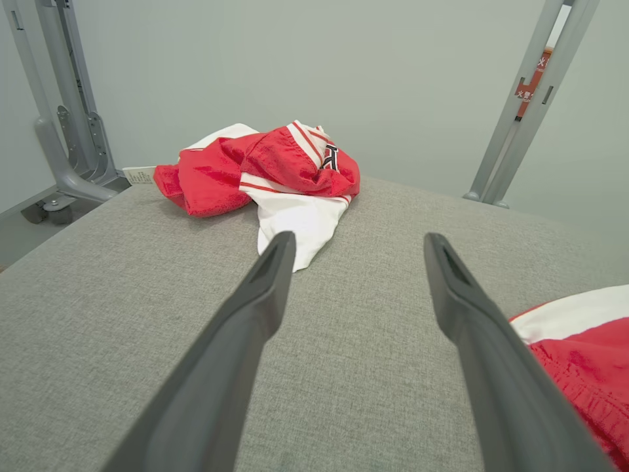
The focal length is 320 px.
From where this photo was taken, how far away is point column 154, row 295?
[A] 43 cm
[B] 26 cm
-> [B] 26 cm
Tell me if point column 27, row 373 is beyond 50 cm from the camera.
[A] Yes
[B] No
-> [B] No
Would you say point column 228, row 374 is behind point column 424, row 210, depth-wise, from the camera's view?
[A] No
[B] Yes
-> [A] No
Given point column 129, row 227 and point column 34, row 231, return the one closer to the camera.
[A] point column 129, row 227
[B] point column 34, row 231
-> [A] point column 129, row 227
